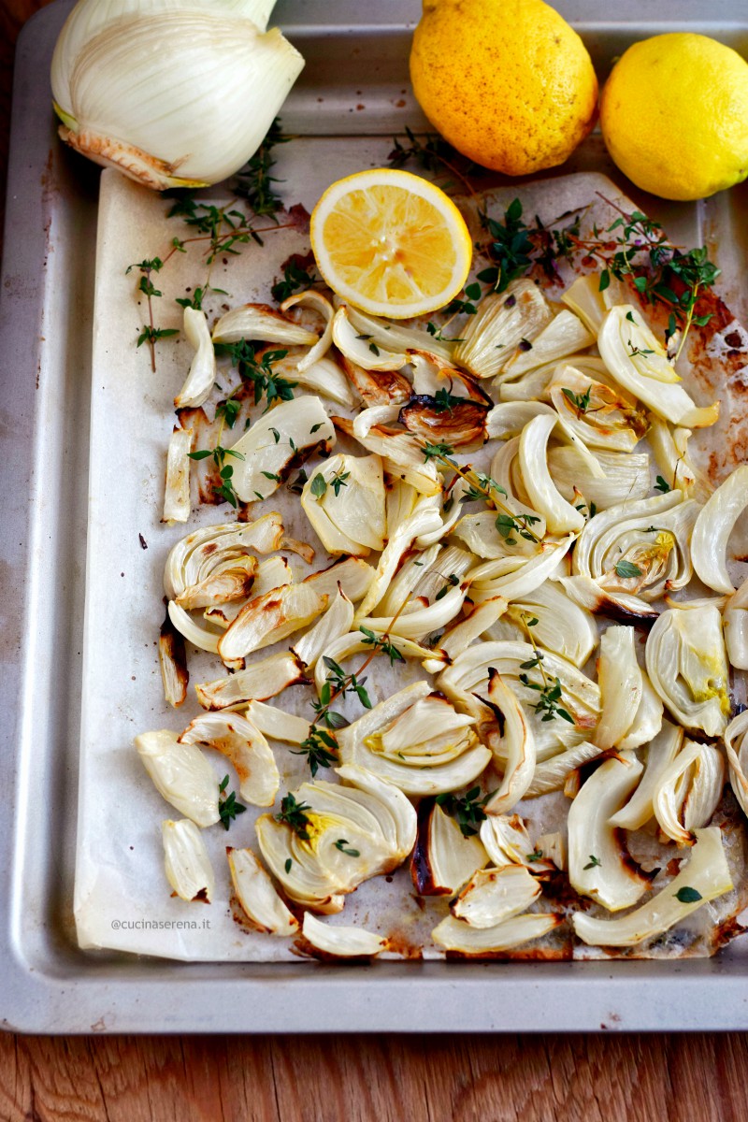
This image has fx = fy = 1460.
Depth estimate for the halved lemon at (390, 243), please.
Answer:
about 54.5 cm
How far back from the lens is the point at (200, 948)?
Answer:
about 50.0 cm
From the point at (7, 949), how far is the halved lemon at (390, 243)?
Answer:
about 28.7 cm
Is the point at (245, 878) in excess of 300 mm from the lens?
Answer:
yes
